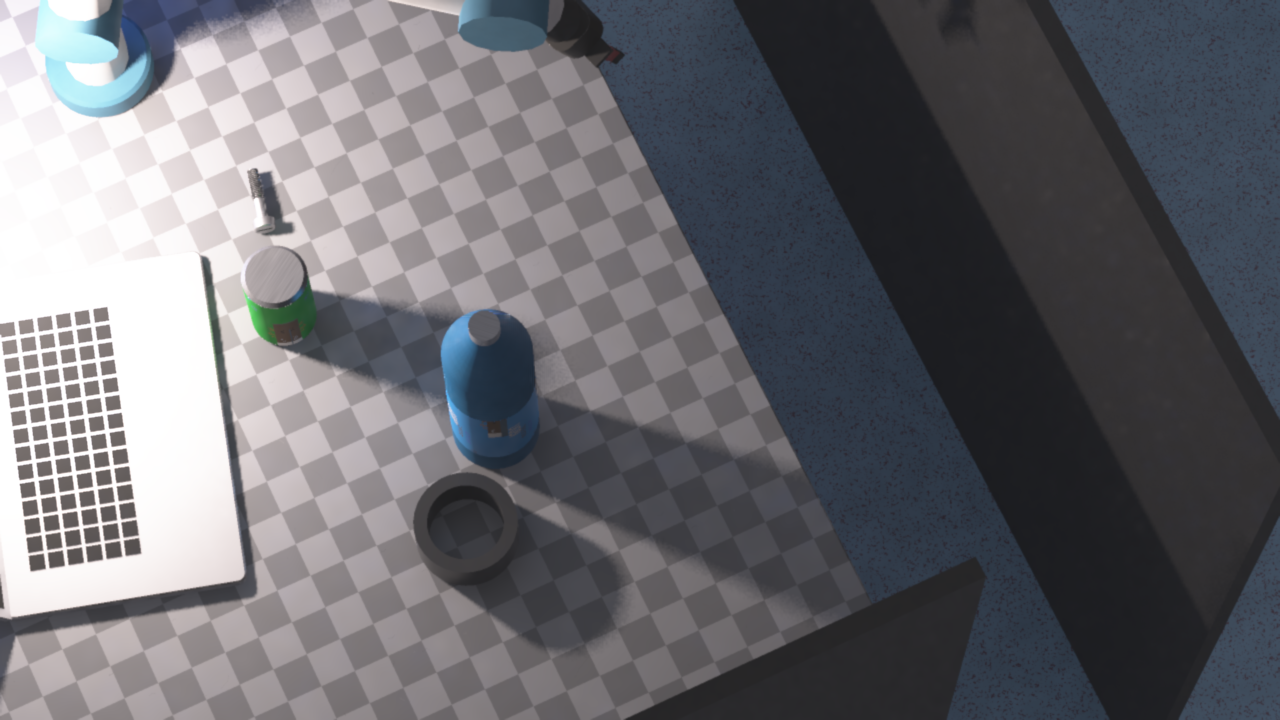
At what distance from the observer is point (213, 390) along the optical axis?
4.183 metres

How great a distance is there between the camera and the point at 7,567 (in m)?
4.125

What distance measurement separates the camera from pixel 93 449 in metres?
4.162

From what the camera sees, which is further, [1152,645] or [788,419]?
[788,419]

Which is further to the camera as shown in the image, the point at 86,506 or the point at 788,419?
the point at 788,419

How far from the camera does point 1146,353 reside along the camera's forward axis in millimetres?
4034

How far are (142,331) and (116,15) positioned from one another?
1.053ft

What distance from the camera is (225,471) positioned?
4.156 m

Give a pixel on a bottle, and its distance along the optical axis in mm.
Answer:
[491,388], 3941 mm

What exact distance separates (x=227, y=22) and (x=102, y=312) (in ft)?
1.127

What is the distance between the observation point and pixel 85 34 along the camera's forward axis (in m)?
4.103

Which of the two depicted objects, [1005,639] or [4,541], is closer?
[4,541]

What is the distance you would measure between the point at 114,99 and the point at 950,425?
124.3 cm

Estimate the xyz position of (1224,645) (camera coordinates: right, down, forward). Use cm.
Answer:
(69.3, 33.9, 494.1)

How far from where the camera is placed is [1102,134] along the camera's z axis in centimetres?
385.9

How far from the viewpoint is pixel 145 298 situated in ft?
13.827

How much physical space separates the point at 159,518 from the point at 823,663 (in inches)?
33.15

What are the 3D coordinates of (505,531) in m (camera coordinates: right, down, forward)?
(-0.132, 0.169, 4.097)
